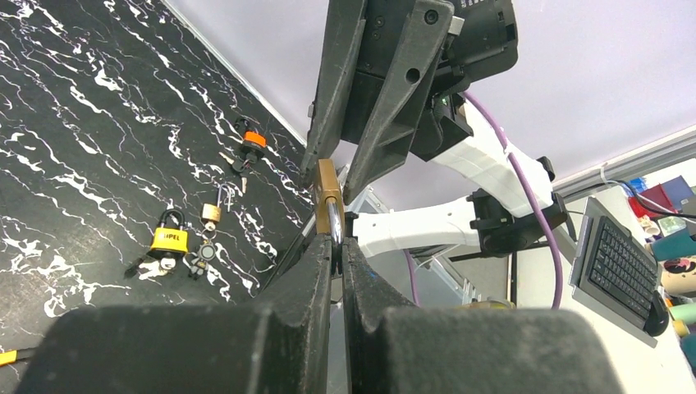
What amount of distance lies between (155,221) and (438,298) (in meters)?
0.71

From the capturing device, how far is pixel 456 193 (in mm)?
830

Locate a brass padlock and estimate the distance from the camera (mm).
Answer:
(328,193), 158 mm

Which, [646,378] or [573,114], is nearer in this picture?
[573,114]

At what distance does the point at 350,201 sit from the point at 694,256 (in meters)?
3.02

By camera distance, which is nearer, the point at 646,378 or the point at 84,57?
the point at 84,57

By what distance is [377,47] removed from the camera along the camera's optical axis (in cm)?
21.8

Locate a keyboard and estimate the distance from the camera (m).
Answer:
(615, 263), 0.684 m

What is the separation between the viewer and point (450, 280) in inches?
39.28

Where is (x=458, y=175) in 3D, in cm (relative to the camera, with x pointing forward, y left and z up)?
(79.7, -26.3, 5.7)

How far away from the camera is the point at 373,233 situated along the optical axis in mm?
573

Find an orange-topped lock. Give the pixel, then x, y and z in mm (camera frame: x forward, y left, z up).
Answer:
[254, 139], at (707, 173, 122)

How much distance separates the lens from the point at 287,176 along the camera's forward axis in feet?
2.46

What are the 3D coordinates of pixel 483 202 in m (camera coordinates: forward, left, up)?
(0.511, -0.204, -0.003)

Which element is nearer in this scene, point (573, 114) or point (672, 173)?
point (573, 114)

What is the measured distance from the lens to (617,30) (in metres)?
0.53

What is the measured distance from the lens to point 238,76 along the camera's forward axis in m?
0.77

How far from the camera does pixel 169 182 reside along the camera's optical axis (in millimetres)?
572

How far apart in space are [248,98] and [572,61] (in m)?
0.61

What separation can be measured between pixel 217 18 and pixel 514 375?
34.31 inches
